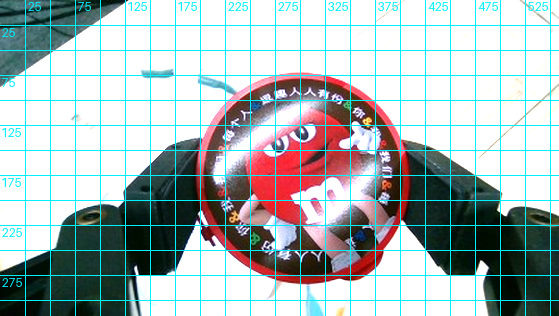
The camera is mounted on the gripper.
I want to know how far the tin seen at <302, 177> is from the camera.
8.6 centimetres.
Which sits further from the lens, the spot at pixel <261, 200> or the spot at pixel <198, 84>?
The spot at pixel <198, 84>.
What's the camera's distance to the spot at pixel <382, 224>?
8.6 centimetres.
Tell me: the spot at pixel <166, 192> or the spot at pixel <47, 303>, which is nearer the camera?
The spot at pixel <47, 303>.
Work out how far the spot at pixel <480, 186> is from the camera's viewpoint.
7.2 centimetres.
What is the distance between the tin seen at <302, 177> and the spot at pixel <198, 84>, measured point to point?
21.9 centimetres.
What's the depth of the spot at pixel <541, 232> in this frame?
6.3 centimetres.
